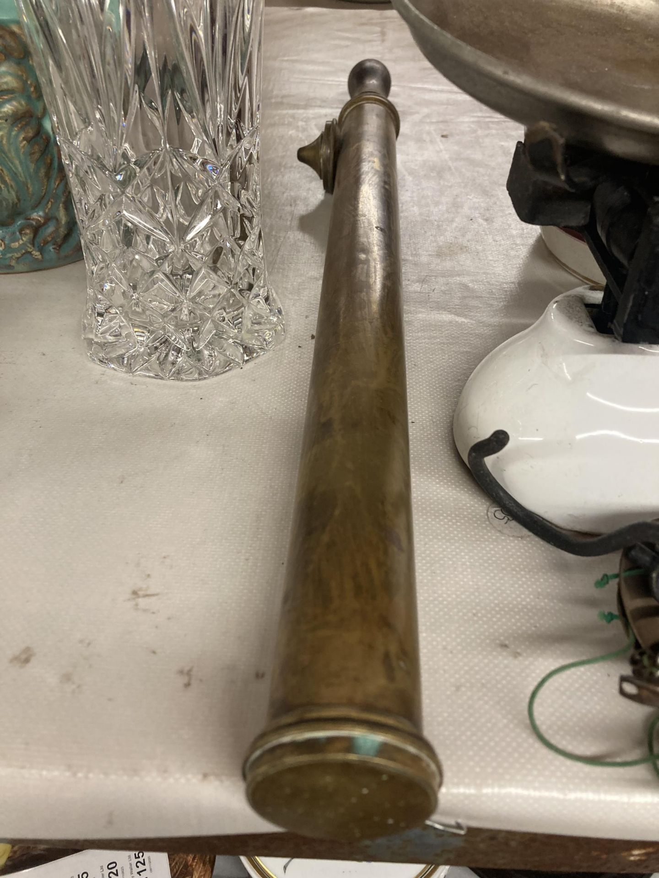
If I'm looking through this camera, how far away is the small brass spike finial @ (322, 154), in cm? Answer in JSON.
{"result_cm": 72.0}
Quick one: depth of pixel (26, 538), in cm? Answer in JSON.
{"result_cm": 49.7}
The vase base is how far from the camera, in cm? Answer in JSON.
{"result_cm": 58.4}
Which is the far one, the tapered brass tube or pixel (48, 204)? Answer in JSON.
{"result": "pixel (48, 204)"}
